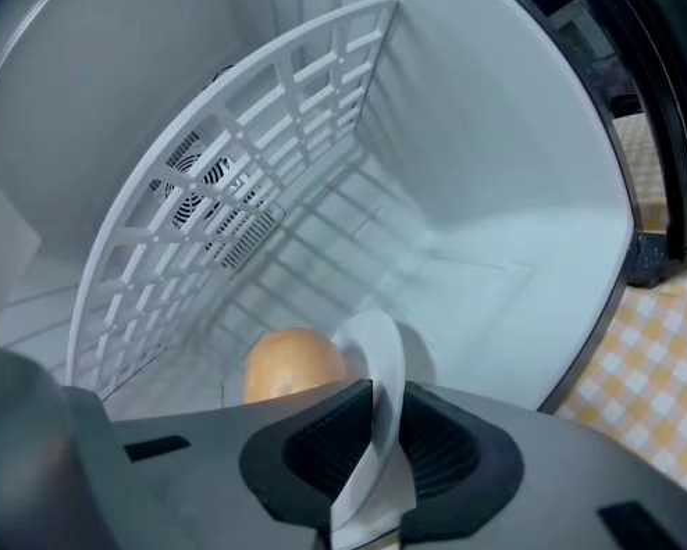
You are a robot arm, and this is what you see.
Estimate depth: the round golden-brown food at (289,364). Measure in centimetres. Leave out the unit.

11.4

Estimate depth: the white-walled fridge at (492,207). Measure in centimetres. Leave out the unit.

13.9

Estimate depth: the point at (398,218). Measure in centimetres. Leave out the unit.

24.5

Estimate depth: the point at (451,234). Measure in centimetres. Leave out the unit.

21.1

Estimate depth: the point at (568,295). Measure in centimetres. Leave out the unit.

6.6

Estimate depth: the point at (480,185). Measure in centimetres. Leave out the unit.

13.4

